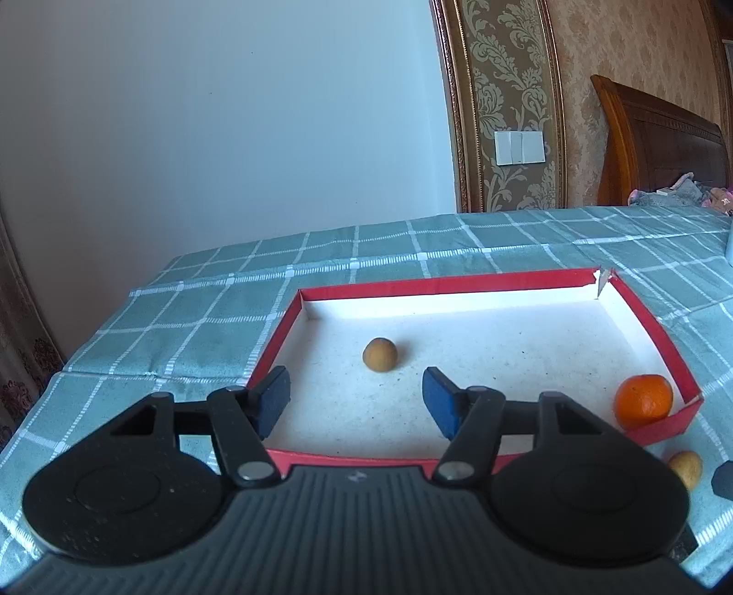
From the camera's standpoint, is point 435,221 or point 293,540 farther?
point 435,221

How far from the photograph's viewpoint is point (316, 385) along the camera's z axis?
10.08 inches

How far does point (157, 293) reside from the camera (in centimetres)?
47.3

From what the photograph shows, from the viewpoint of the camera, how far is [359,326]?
313 millimetres

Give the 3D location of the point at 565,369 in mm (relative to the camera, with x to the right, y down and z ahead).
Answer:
(162, 62, 225)

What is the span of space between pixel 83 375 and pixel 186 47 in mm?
714

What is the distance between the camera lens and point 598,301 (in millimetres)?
281

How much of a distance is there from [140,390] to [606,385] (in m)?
0.40

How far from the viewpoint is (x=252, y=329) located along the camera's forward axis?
1.149 ft

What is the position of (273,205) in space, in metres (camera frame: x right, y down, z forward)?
(-0.193, -0.199, 0.769)

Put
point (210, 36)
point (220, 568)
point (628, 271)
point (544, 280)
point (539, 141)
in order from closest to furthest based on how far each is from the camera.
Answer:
1. point (220, 568)
2. point (544, 280)
3. point (628, 271)
4. point (210, 36)
5. point (539, 141)

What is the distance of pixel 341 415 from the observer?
226 millimetres

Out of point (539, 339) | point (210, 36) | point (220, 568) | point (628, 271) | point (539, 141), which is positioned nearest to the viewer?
point (220, 568)

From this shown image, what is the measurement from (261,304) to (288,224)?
1.444ft

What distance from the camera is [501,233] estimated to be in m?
0.49

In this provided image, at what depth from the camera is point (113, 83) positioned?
21.46 inches

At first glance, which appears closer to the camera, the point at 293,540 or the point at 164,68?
the point at 293,540

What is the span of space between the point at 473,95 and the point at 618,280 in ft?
2.04

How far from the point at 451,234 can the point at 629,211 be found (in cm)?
42.4

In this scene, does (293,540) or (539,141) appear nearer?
(293,540)

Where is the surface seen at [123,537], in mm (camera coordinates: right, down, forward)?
(-37, 40, 34)

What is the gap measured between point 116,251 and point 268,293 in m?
0.59

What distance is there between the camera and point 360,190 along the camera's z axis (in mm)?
796
